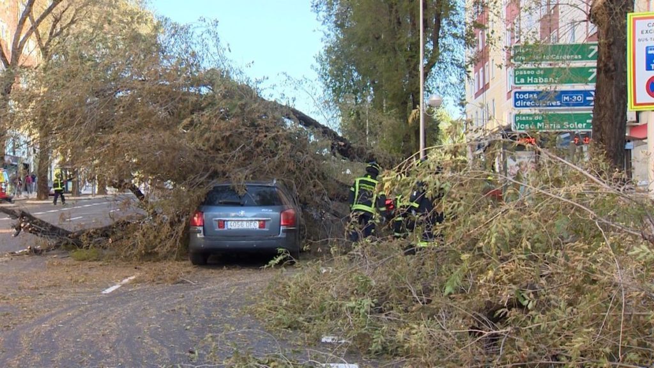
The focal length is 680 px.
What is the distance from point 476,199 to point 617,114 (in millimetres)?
4717

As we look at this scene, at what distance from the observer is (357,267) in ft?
21.5

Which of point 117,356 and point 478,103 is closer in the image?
point 117,356

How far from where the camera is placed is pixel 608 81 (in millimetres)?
9062

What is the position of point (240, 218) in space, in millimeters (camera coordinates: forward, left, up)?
(10609, 1348, -542)

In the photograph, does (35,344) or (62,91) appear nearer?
(35,344)

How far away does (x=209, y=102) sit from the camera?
11461 mm

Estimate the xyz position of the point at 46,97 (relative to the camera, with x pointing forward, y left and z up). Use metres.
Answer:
(11.47, 4.73, 1.46)

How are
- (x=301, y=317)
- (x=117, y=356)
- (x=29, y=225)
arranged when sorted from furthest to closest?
1. (x=29, y=225)
2. (x=301, y=317)
3. (x=117, y=356)

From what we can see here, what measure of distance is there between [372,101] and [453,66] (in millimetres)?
3311

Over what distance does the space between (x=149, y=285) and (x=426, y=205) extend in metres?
3.84

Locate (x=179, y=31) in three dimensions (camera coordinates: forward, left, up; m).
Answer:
(12.29, 2.66, 2.75)

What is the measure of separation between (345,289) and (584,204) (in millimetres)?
2473

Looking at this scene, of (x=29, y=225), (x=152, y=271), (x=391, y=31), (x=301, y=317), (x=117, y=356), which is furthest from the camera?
(x=391, y=31)

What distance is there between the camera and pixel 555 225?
4.84 m

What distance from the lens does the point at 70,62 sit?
38.5 feet

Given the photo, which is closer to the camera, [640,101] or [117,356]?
[117,356]

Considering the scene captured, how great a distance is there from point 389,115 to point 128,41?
11.2 metres

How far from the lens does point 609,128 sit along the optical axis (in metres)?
9.17

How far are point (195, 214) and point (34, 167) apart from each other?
397cm

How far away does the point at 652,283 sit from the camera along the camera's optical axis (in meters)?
4.17

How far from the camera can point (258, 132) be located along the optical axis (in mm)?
11523

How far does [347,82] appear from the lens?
90.1 ft
